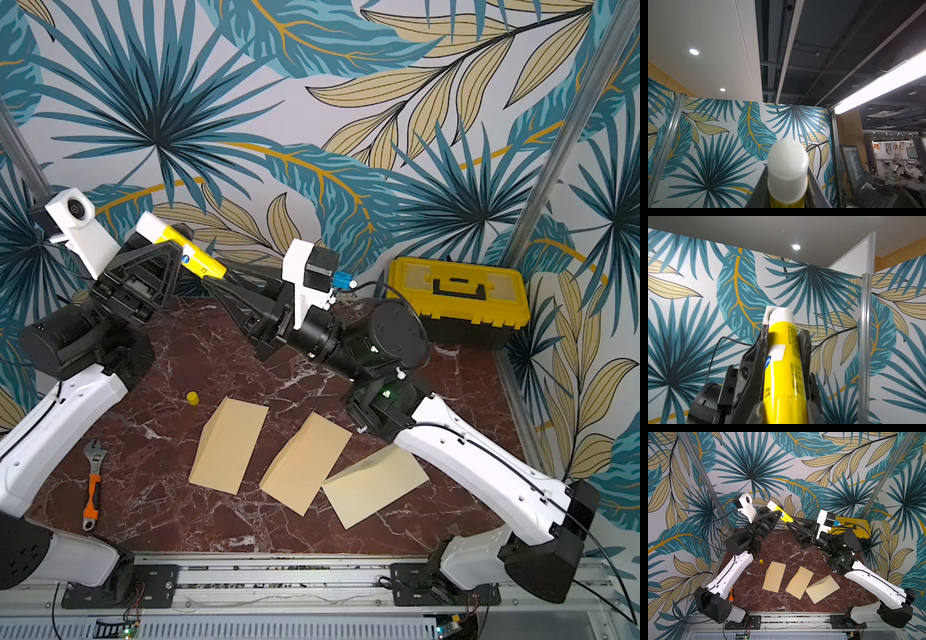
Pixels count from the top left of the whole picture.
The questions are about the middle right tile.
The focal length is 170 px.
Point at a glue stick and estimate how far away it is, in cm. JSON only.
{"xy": [783, 376], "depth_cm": 9.6}
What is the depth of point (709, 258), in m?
0.611
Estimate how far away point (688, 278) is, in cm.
58.8
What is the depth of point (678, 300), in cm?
57.6
